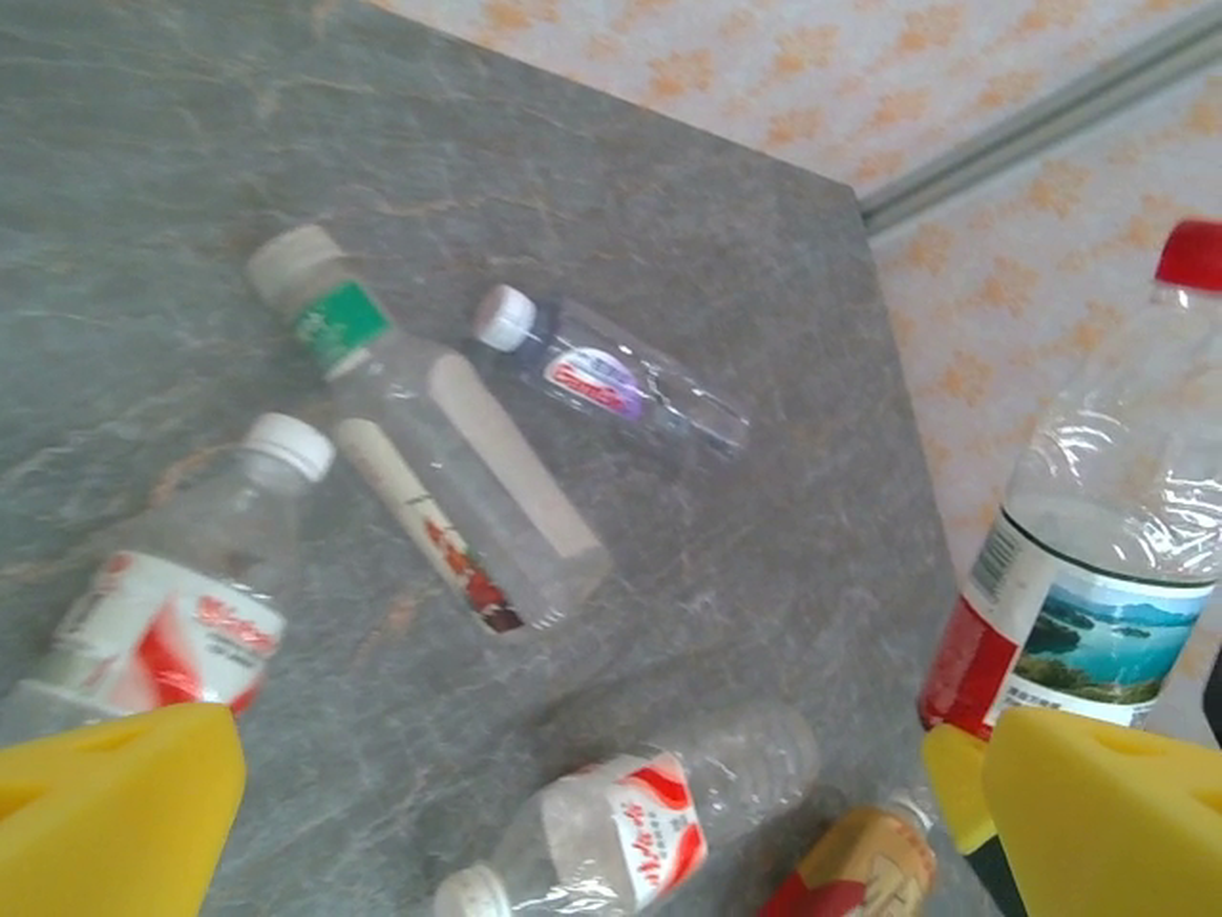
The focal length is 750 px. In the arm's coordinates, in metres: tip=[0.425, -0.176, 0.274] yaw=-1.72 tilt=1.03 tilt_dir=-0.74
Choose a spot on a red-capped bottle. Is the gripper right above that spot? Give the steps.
Red-capped bottle: at (1089, 587)
Spot straight below the gripper: (154, 732)
Offset right in the picture ≈ 0.202 m
Offset up in the picture ≈ 0.041 m
Picture right, in the arm's axes = (cos(yaw), sin(yaw)) = (cos(-1.72), sin(-1.72)) = (-0.149, -0.989)
Picture up, in the arm's axes = (-sin(yaw), cos(yaw)) = (0.989, -0.149)
Move = offset right × picture right + offset up × picture up = 0.202 × (-0.149, -0.989) + 0.041 × (0.989, -0.149) = (0.010, -0.206) m
Target = tip + move = (0.425, -0.176) + (0.010, -0.206) = (0.435, -0.382) m
Distance to move = √(0.010² + (-0.206)²) = 0.206 m
Lined up (within 0.02 m)? 0.206 ≥ 0.02, so no
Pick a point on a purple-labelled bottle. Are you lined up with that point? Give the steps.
Purple-labelled bottle: at (575, 354)
Spot straight below the gripper: (154, 732)
Offset right in the picture ≈ 0.154 m
Offset up in the picture ≈ 0.186 m
Picture right, in the arm's axes = (cos(yaw), sin(yaw)) = (cos(-1.72), sin(-1.72)) = (-0.149, -0.989)
Picture up, in the arm's axes = (-sin(yaw), cos(yaw)) = (0.989, -0.149)
Move = offset right × picture right + offset up × picture up = 0.154 × (-0.149, -0.989) + 0.186 × (0.989, -0.149) = (0.161, -0.180) m
Target = tip + move = (0.425, -0.176) + (0.161, -0.180) = (0.586, -0.356) m
Distance to move = √(0.161² + (-0.180)²) = 0.241 m
Lined up (within 0.02 m)? 0.241 ≥ 0.02, so no
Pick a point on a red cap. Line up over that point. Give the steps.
Red cap: at (1190, 262)
Spot straight below the gripper: (154, 732)
Offset right in the picture ≈ 0.179 m
Offset up in the picture ≈ 0.124 m
Picture right, in the arm's axes = (cos(yaw), sin(yaw)) = (cos(-1.72), sin(-1.72)) = (-0.149, -0.989)
Picture up, in the arm's axes = (-sin(yaw), cos(yaw)) = (0.989, -0.149)
Move = offset right × picture right + offset up × picture up = 0.179 × (-0.149, -0.989) + 0.124 × (0.989, -0.149) = (0.096, -0.196) m
Target = tip + move = (0.425, -0.176) + (0.096, -0.196) = (0.521, -0.372) m
Distance to move = √(0.096² + (-0.196)²) = 0.218 m
Lined up before moving (within 0.02 m)? 0.218 ≥ 0.02, so no
